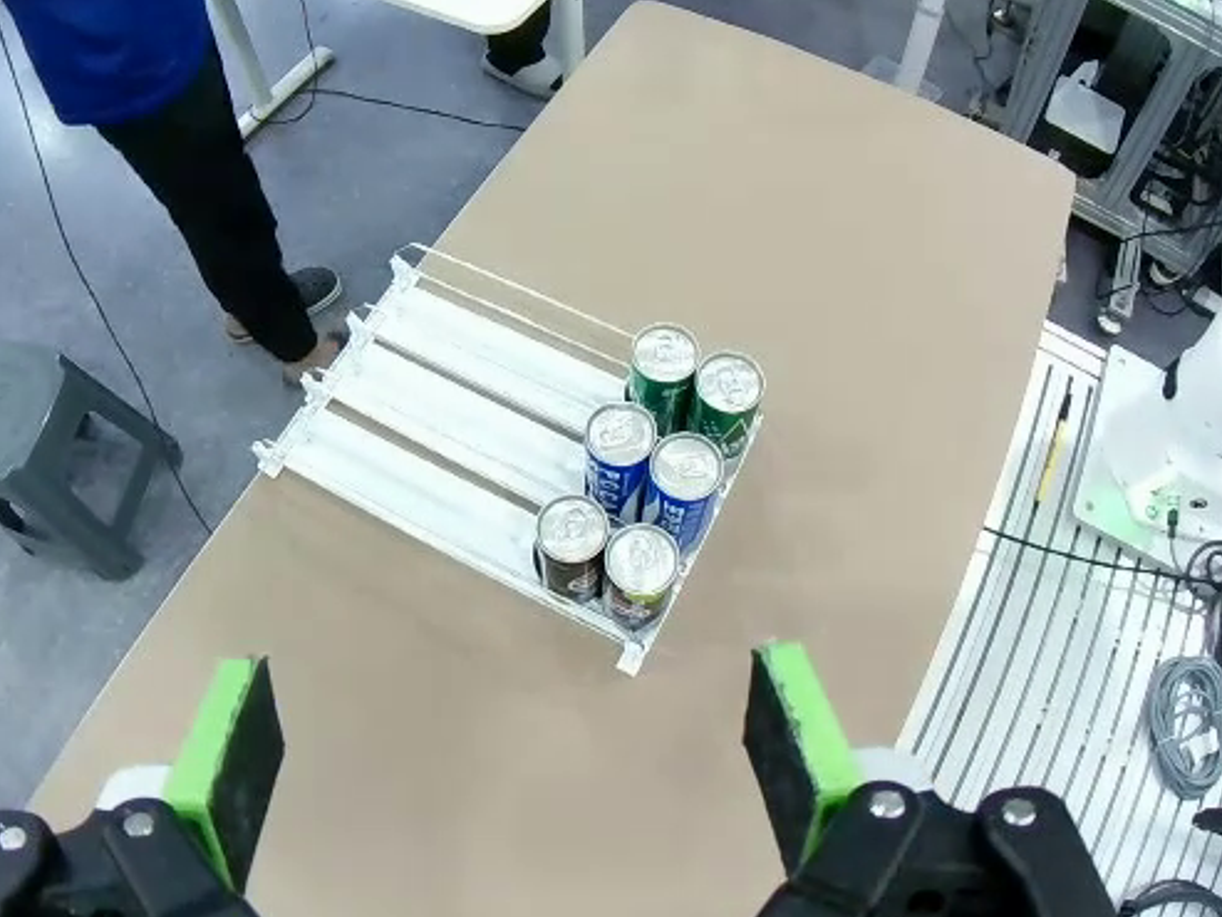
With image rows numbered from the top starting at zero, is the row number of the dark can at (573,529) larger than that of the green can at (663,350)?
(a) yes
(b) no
a
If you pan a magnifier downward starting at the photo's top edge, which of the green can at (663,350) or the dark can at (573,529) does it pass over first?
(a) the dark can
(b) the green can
b
